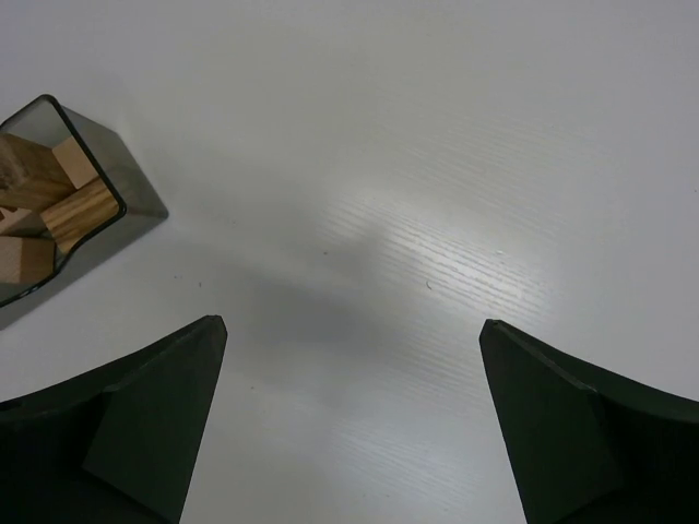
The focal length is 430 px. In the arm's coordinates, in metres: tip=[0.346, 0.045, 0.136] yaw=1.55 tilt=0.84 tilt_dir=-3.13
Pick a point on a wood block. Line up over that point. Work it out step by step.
Wood block: at (35, 182)
Where the gripper would land: (358, 295)
Gap right in the picture ~ -0.185 m
Gap up in the picture ~ 0.069 m
Picture right, in the arm's axes = (cos(yaw), sin(yaw)) = (cos(1.55), sin(1.55)) = (0.021, 1.000)
Picture up, in the arm's axes = (-sin(yaw), cos(yaw)) = (-1.000, 0.021)
Move = gap right * picture right + gap up * picture up = -0.185 * (0.021, 1.000) + 0.069 * (-1.000, 0.021) = (-0.073, -0.184) m
Target = tip + move = (0.346, 0.045) + (-0.073, -0.184) = (0.273, -0.139) m
Distance to move = sqrt((-0.073)**2 + (-0.184)**2) = 0.198 m
Lined up to begin with (within 0.02 m)? 0.198 >= 0.02, so no
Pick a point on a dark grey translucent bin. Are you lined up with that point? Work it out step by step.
Dark grey translucent bin: at (45, 122)
Where the gripper would land: (358, 295)
Gap right in the picture ~ -0.191 m
Gap up in the picture ~ 0.109 m
Picture right, in the arm's axes = (cos(yaw), sin(yaw)) = (cos(1.55), sin(1.55)) = (0.021, 1.000)
Picture up, in the arm's axes = (-sin(yaw), cos(yaw)) = (-1.000, 0.021)
Move = gap right * picture right + gap up * picture up = -0.191 * (0.021, 1.000) + 0.109 * (-1.000, 0.021) = (-0.113, -0.189) m
Target = tip + move = (0.346, 0.045) + (-0.113, -0.189) = (0.233, -0.144) m
Distance to move = sqrt((-0.113)**2 + (-0.189)**2) = 0.220 m
Lined up (within 0.02 m)? 0.220 >= 0.02, so no
